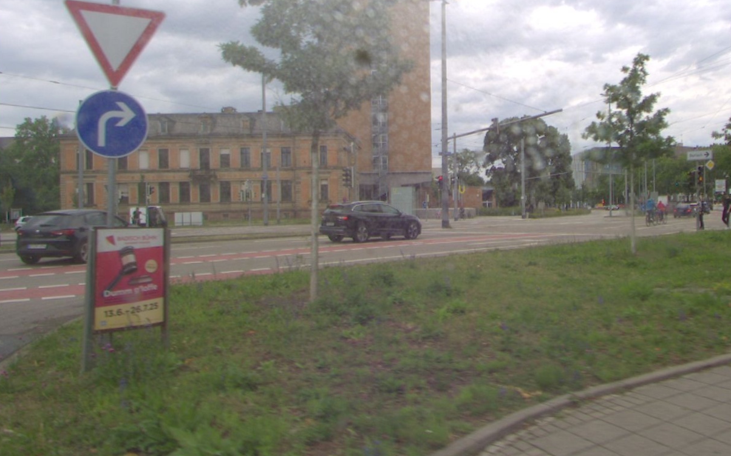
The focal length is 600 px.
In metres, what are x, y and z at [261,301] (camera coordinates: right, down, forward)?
(-1.43, 0.99, 8.65)

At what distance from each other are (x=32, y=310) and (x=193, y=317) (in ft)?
11.6

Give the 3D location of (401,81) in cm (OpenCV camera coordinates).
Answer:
(59, -224, 941)

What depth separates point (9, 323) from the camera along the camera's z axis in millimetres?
8458

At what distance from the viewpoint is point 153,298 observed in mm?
5789

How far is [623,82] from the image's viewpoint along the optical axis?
47.7 feet

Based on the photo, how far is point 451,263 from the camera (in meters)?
13.7

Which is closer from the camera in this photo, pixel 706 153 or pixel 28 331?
pixel 28 331

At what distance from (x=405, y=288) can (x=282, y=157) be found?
70.5m

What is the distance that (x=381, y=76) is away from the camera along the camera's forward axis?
8.39 meters

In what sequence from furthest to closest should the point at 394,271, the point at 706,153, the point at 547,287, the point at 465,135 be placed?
the point at 465,135
the point at 706,153
the point at 394,271
the point at 547,287

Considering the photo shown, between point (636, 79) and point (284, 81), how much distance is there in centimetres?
983

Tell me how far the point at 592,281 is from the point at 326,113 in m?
5.64

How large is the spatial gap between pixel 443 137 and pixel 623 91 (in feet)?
71.7

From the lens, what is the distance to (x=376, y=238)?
26006mm

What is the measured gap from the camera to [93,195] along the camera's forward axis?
3165 inches

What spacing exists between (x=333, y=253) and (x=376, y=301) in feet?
34.6

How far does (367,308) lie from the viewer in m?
7.13

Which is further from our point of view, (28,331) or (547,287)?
(547,287)

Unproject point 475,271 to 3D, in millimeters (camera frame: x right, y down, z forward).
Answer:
(2251, 860, 11959)

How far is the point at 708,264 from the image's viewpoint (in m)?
12.6

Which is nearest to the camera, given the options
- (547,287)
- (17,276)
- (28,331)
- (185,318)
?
(185,318)

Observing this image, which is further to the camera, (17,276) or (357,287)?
(17,276)
